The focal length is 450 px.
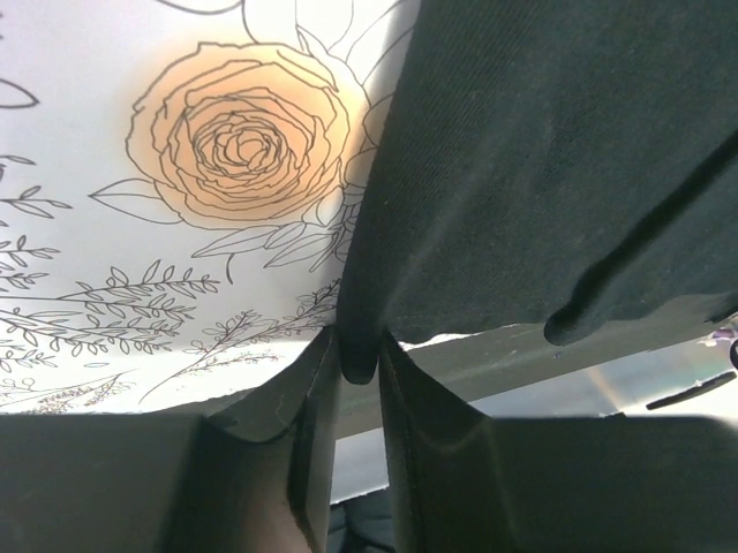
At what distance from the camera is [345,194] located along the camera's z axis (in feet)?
0.312

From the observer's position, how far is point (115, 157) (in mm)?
71

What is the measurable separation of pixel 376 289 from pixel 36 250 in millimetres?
77

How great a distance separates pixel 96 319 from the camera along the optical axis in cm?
10.6

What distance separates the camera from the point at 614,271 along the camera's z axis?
172 millimetres

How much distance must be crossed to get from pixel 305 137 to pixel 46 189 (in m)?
0.043

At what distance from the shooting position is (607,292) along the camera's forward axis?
0.183 metres

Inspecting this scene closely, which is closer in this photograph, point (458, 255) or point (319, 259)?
point (319, 259)

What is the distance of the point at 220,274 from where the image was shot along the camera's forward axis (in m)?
0.106

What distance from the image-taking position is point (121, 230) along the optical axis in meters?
0.085

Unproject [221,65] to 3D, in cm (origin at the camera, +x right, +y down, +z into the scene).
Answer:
(-2.0, -3.1, 6.4)

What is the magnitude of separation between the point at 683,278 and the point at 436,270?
0.148m

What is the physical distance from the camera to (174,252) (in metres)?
0.094

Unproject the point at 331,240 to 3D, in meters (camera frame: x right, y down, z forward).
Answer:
(-0.007, -0.010, 0.107)

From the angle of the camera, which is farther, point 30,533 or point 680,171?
point 680,171

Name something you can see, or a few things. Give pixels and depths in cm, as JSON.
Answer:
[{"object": "black cloth", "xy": [554, 161], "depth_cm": 11.0}]

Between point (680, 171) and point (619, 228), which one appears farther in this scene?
point (619, 228)

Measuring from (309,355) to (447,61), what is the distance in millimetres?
73
